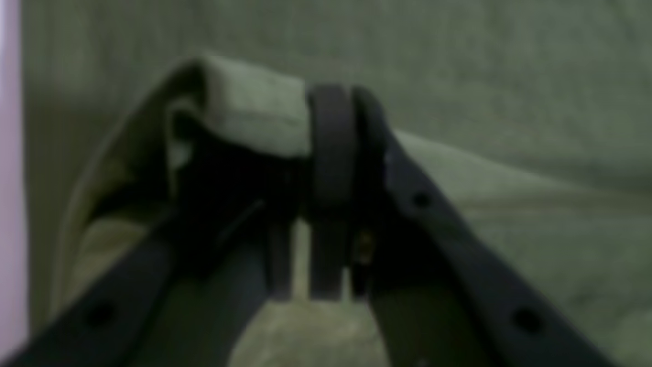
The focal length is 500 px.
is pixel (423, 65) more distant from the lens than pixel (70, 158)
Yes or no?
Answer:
Yes
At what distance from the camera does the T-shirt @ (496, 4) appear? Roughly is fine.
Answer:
That's 9 in.
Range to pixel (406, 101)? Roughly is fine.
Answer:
Approximately 8 in.
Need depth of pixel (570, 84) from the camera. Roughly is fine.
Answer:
9 in from the camera.
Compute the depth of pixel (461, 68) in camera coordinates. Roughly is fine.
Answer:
Roughly 8 in from the viewpoint.
